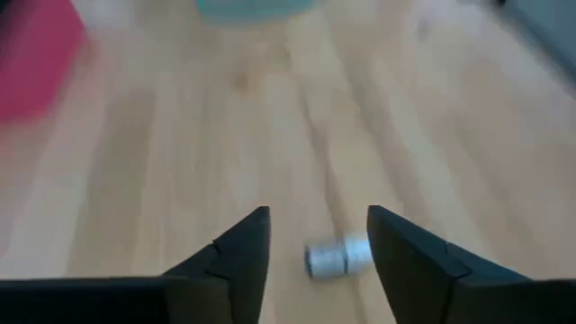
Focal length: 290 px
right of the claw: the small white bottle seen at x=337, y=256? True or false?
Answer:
True.
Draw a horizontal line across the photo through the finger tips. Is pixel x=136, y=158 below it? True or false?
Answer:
False.
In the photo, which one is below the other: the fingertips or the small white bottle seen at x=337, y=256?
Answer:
The small white bottle seen at x=337, y=256 appears below the fingertips in the photo.
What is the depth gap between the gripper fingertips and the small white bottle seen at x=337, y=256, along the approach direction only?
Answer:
About 5.1 centimeters, forward only.
